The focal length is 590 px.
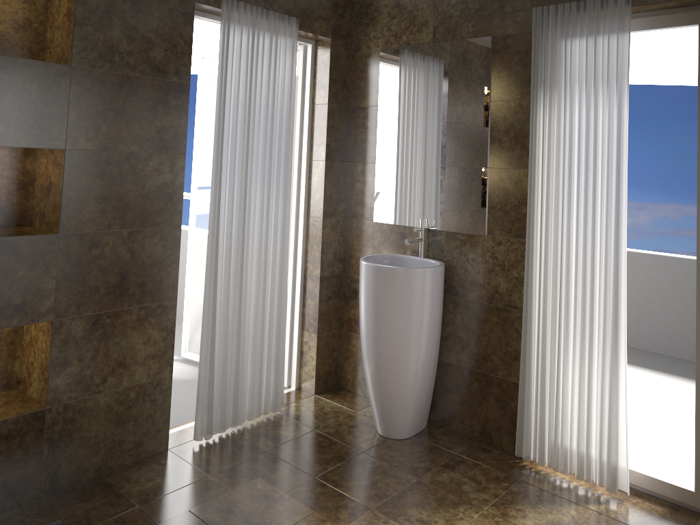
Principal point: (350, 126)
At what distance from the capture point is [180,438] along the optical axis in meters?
2.97

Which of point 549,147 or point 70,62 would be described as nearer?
point 70,62

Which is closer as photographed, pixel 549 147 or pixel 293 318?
pixel 549 147

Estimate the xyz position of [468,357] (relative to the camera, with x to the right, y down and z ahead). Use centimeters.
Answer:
(63, 123, 316)

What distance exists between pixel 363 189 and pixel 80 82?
1.81 meters

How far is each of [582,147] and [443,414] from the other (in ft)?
5.38

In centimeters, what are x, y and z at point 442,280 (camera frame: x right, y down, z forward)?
(49, 81, 313)

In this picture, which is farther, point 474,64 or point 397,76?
point 397,76

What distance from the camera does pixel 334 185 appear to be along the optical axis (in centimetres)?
375

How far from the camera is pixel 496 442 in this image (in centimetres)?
302

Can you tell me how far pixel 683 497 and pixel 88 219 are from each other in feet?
9.31

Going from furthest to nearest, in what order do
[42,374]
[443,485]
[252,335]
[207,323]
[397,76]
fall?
[397,76]
[252,335]
[207,323]
[443,485]
[42,374]

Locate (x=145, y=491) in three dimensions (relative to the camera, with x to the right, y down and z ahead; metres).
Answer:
(-0.86, 1.54, 2.50)

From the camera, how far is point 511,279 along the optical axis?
303 centimetres

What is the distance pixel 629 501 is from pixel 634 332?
269cm

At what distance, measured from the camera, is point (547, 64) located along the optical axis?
2.97 metres

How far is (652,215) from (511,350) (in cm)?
1521

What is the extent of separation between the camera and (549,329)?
2.87 meters

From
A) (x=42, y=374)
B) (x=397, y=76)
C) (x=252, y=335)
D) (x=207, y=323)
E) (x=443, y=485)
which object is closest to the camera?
(x=42, y=374)

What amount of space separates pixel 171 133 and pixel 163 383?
3.94 feet

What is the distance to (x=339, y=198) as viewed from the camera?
378cm

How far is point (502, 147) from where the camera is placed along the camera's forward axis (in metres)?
3.12

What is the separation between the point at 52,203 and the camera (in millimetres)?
2545
